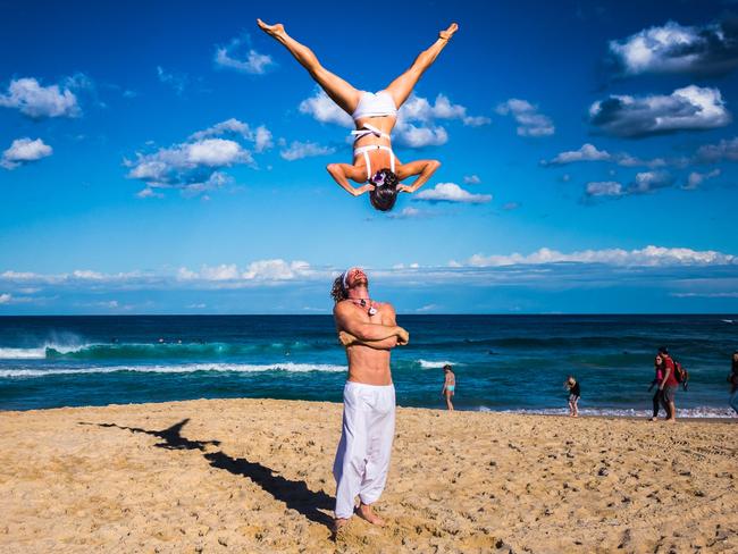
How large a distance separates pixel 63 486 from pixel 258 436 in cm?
362

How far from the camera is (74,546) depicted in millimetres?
5934

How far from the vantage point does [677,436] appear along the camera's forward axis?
12.0m

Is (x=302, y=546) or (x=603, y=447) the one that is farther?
(x=603, y=447)

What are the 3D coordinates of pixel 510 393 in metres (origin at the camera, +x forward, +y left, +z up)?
(25.44, -5.84, -4.81)

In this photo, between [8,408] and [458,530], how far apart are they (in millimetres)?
19530

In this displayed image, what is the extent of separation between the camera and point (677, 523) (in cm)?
639

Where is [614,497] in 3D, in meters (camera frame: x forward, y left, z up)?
(7.38, -2.94, -2.64)

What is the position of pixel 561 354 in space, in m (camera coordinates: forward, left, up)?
(44.00, -13.75, -5.56)

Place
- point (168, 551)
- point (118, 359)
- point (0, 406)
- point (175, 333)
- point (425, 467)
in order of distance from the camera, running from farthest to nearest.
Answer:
point (175, 333) → point (118, 359) → point (0, 406) → point (425, 467) → point (168, 551)

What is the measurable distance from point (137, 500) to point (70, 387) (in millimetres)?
21335

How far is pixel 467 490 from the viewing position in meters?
7.72

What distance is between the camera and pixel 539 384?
93.5 ft

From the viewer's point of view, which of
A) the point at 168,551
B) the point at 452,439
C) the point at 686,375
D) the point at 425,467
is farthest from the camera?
the point at 686,375

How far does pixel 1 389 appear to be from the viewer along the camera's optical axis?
81.5 feet

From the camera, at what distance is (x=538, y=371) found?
33.6 m

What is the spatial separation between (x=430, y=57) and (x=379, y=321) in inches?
104

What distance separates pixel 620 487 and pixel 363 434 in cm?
404

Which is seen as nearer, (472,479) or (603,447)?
(472,479)

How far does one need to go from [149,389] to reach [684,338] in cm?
5330

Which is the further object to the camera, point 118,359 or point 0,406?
point 118,359

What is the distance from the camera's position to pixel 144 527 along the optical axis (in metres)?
6.45

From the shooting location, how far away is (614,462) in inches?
357
